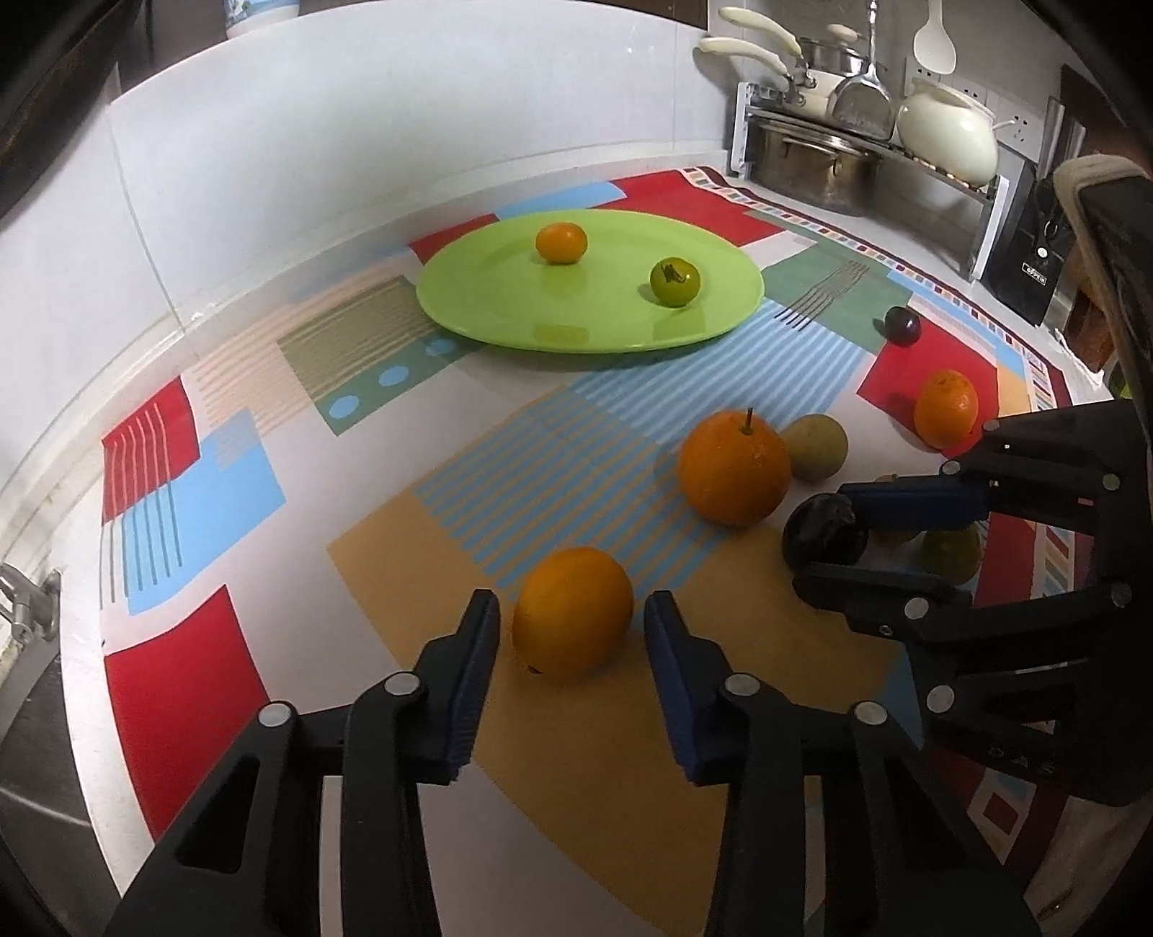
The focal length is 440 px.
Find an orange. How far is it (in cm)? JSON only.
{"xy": [574, 603], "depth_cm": 10.7}
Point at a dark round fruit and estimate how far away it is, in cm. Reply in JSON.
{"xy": [822, 532], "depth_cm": 12.3}
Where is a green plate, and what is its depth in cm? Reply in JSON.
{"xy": [486, 287], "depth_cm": 25.1}
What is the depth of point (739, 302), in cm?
22.0
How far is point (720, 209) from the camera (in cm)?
38.8
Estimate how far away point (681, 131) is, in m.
0.433
